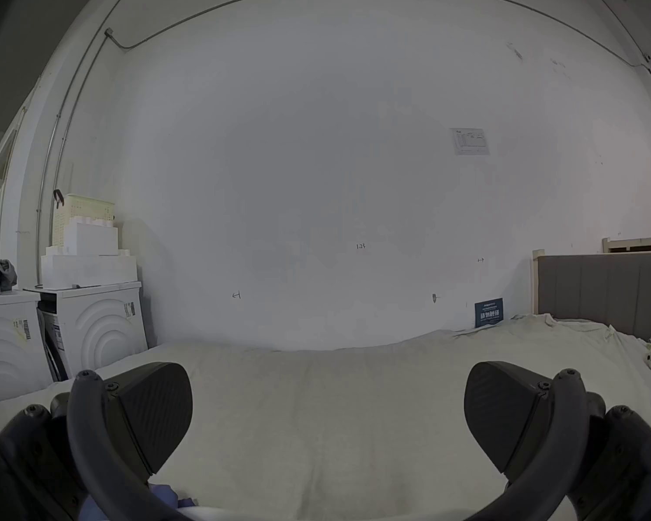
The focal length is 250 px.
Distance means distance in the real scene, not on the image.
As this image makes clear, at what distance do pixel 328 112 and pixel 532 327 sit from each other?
1.443 meters

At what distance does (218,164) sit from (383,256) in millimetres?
1002

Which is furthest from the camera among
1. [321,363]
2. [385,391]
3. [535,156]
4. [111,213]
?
[111,213]

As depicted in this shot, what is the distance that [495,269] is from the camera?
3.538 feet

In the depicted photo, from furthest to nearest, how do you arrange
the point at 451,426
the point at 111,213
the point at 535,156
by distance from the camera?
the point at 111,213 > the point at 535,156 > the point at 451,426

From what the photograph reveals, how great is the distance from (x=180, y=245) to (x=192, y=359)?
0.645m

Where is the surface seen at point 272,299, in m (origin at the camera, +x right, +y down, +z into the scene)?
(-0.257, 0.191, 1.187)

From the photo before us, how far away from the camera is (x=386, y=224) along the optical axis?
1.134 m

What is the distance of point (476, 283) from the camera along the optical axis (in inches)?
42.95

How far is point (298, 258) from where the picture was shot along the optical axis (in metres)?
1.176

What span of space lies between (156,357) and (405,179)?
4.750ft

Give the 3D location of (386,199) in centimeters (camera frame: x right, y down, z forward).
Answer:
(29.1, -28.7, 113.3)

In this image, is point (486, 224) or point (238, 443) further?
point (486, 224)

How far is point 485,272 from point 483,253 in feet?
0.317

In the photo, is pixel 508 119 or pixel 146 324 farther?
pixel 146 324

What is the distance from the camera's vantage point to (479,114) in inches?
41.75

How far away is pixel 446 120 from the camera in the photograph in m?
1.087

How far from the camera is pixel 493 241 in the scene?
107.8cm

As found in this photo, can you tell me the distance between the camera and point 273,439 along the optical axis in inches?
18.34

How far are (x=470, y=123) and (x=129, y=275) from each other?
6.875 ft

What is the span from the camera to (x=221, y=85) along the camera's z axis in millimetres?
1211

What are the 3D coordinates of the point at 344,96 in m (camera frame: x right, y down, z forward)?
(0.099, -0.886, 1.143)

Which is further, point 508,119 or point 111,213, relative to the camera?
point 111,213
